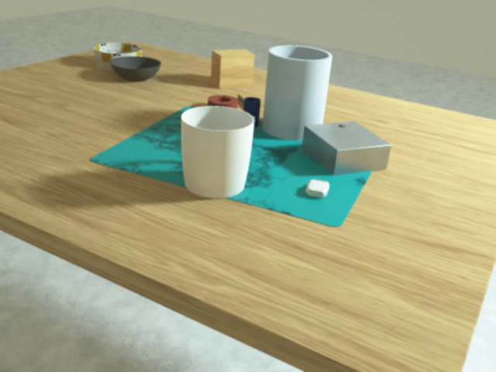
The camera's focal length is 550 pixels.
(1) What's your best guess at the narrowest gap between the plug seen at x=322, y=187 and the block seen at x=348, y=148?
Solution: approximately 44 mm
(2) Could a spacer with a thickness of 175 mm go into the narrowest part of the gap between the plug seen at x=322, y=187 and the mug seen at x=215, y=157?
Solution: nope
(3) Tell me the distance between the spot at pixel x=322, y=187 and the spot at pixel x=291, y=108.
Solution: approximately 212 mm
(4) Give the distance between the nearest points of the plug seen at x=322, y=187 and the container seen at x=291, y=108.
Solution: approximately 169 mm
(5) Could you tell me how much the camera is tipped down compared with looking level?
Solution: approximately 27°
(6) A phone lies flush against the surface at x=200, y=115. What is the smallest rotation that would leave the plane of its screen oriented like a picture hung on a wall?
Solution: approximately 0°
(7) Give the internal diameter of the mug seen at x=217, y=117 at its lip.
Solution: approximately 95 mm
